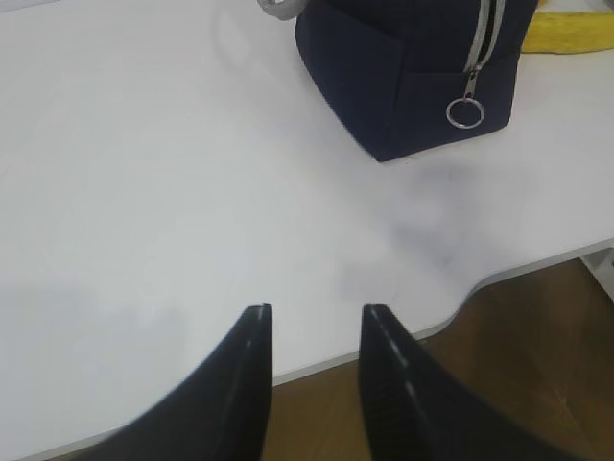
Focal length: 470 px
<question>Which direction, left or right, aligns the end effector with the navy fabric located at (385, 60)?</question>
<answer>Right.</answer>
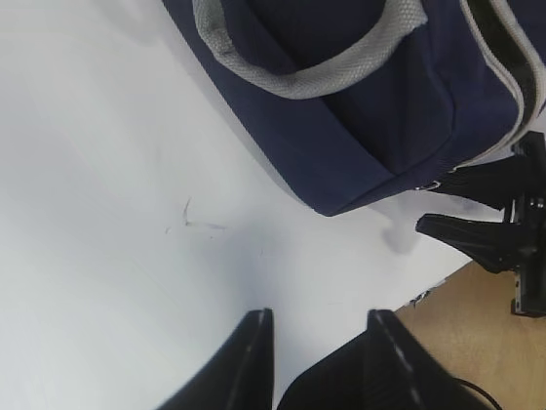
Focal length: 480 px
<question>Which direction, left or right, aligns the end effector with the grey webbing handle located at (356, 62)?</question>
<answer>Right.</answer>
